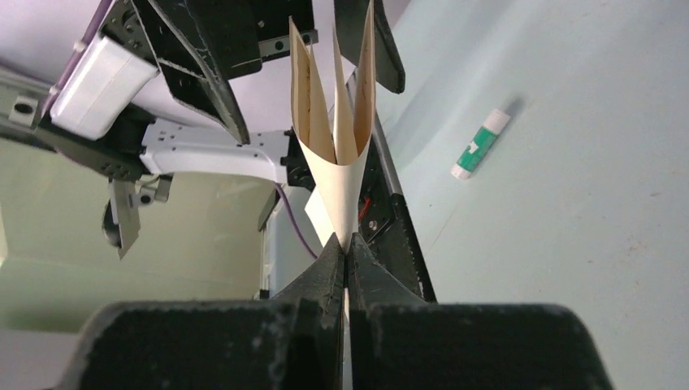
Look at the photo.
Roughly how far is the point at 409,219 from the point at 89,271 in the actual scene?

Approx. 59.9in

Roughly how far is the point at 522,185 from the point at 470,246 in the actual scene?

Approx. 3.2in

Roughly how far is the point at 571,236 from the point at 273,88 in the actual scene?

Approx. 26.0in

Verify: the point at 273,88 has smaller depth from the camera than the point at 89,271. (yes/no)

Yes

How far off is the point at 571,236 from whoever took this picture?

Approx. 10.9in

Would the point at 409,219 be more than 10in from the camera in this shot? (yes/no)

Yes

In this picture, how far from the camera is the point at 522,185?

Approx. 12.9in

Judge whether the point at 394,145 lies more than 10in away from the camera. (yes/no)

Yes

